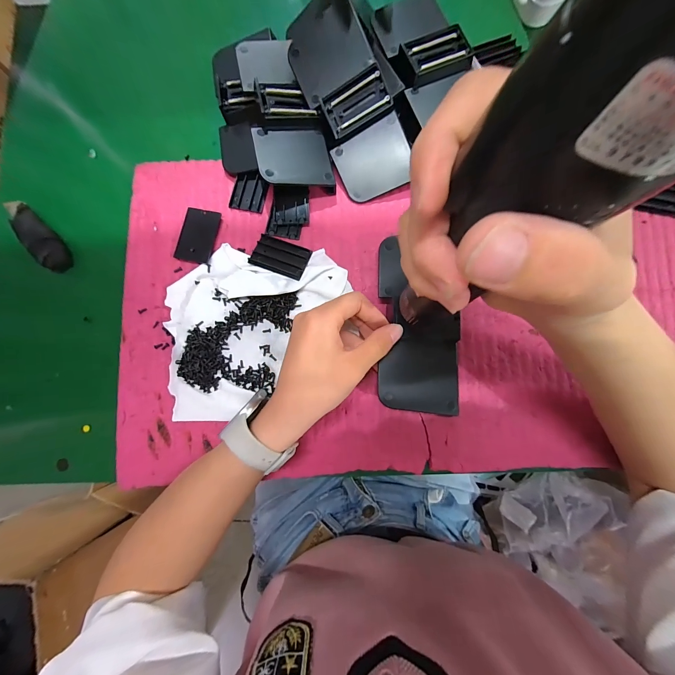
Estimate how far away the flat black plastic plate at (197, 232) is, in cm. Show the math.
Opposite edges: (205, 210), (191, 262)
True size ≈ 5.5 cm
Apparent size = sqrt((205 - 191)^2 + (262 - 210)^2) = 54 px
Focal length ≈ 290 px
Depth = focal length * true size / apparent size = 290 * 5.5 / 54 = 29.5 cm
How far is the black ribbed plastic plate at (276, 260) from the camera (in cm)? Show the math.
Opposite edges: (255, 247), (306, 266)
True size ≈ 5.4 cm
Apparent size = sqrt((306 - 255)^2 + (266 - 247)^2) = 54 px
Depth = focal length * true size / apparent size = 290 * 5.4 / 54 = 29.0 cm
